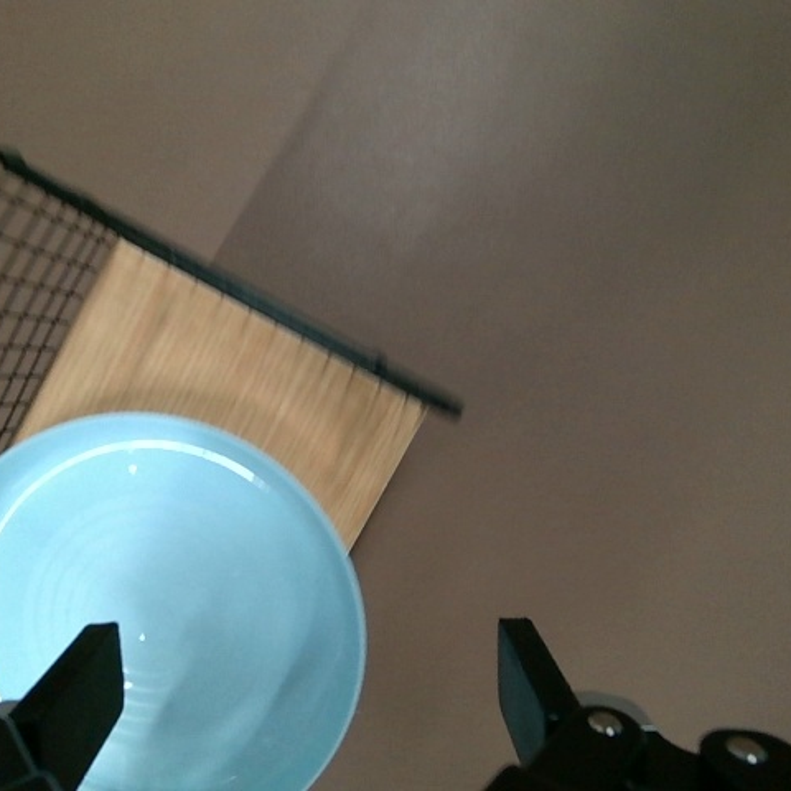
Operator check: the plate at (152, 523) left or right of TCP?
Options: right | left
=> left
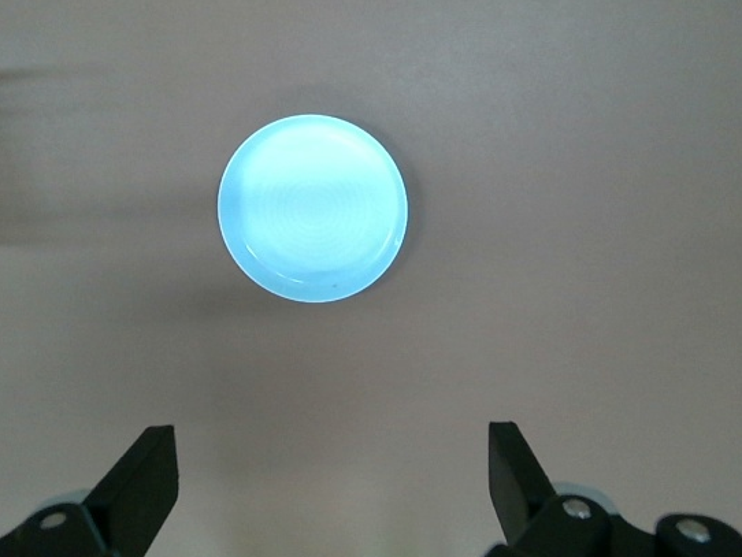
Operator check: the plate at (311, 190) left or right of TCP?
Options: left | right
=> left
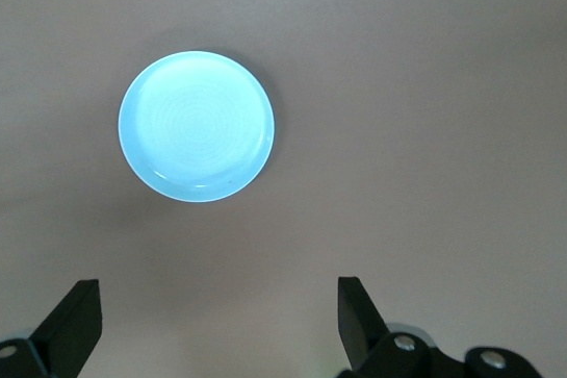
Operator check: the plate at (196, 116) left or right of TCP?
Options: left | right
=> left
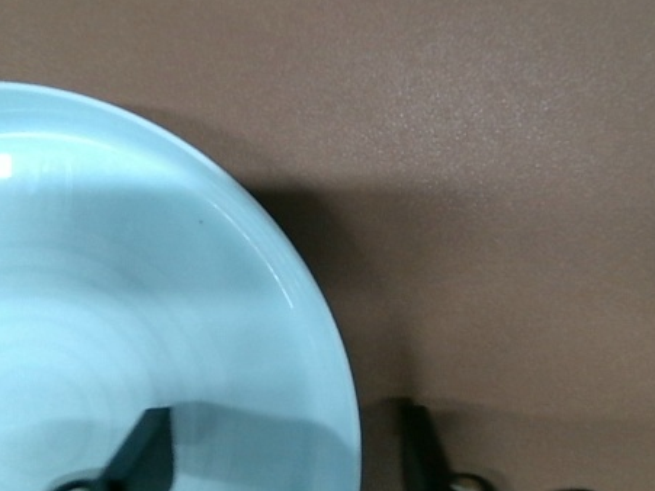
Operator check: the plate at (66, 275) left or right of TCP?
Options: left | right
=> left
